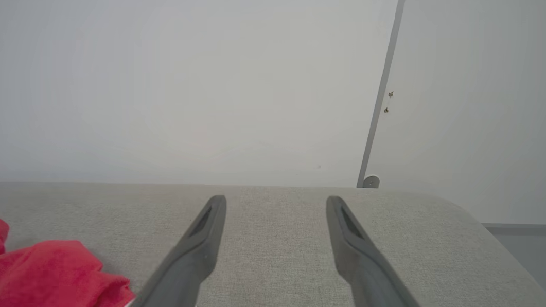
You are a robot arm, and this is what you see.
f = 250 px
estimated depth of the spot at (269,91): 52.5 centimetres
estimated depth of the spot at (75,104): 53.4 centimetres
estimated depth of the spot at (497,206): 72.2 centimetres
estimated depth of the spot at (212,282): 26.2 centimetres
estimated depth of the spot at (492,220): 74.5 centimetres
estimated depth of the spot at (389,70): 56.3 centimetres
